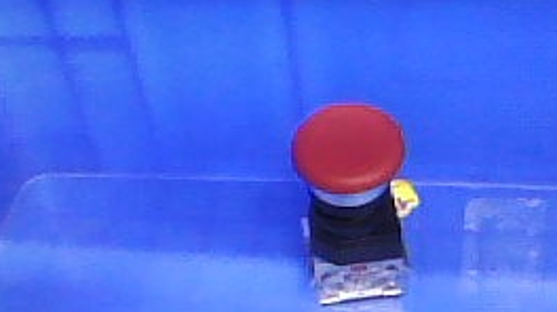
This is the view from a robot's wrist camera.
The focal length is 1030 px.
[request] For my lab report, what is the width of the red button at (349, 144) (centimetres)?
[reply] 3.6 cm.
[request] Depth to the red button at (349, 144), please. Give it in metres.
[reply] 0.340 m.
